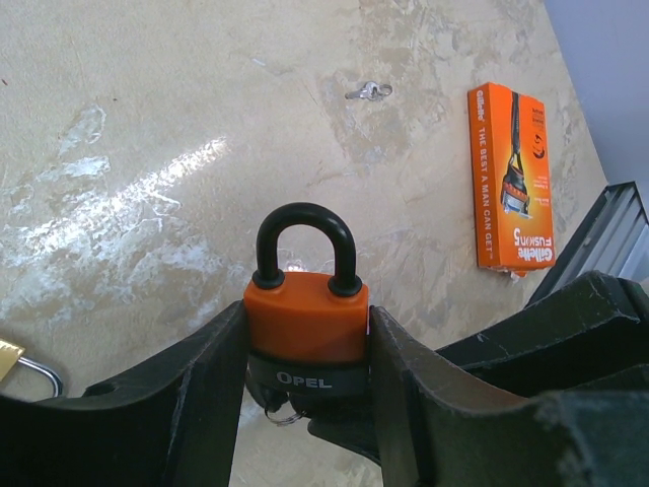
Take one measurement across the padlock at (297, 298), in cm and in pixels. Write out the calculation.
Physical span ≈ 4.1 cm
Endpoints: (243, 298), (367, 300)
Apparent span = √((367 - 243)² + (300 - 298)²) = 124 px
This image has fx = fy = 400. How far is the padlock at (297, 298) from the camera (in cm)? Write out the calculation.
Depth = focal length × physical span / apparent span = 400 × 4.1 / 124 = 13.2 cm
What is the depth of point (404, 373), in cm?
8.3
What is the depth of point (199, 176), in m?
0.238
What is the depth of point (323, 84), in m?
0.294
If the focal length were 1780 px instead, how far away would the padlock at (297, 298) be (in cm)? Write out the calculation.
Depth = focal length × physical span / apparent span = 1780 × 4.1 / 124 = 58.9 cm
